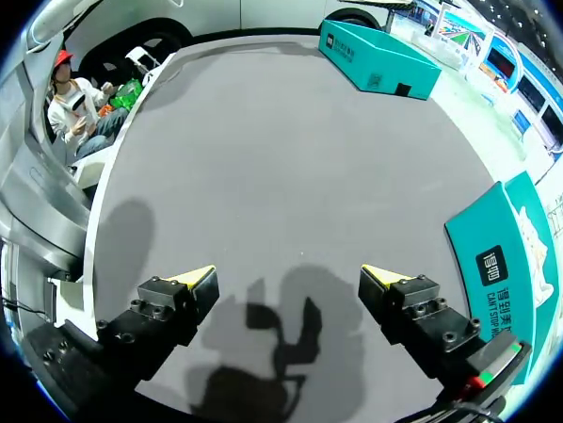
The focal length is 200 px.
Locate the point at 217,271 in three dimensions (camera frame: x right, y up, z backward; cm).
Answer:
(-8.1, -7.7, -23.5)

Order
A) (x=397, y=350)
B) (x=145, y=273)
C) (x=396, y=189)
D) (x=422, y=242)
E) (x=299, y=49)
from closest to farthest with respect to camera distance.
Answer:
1. (x=397, y=350)
2. (x=145, y=273)
3. (x=422, y=242)
4. (x=396, y=189)
5. (x=299, y=49)

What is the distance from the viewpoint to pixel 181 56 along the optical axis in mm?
581

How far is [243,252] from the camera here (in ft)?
0.82

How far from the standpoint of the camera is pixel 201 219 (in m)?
0.27

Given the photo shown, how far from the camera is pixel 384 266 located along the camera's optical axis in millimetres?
242

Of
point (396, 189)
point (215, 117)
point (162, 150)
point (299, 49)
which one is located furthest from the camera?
point (299, 49)

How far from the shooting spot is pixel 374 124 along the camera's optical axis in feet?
1.22

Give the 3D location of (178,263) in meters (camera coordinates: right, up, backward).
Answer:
(-0.138, -0.071, -0.237)

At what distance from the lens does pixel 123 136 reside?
351mm

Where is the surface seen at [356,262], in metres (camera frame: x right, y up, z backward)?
(0.098, -0.068, -0.245)

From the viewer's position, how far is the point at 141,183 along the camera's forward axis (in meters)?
0.29

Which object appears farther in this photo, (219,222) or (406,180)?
(406,180)

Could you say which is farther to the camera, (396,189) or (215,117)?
(215,117)

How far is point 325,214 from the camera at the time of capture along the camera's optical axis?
0.904ft

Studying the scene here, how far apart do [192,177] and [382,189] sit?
311mm

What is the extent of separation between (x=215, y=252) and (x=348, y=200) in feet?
0.67

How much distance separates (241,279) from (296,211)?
0.12m

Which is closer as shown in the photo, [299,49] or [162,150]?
[162,150]

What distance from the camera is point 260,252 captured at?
0.819 feet

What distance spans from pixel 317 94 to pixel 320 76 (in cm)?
11.5

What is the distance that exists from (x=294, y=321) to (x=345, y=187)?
20.8 cm

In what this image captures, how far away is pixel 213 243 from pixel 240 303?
8.6cm
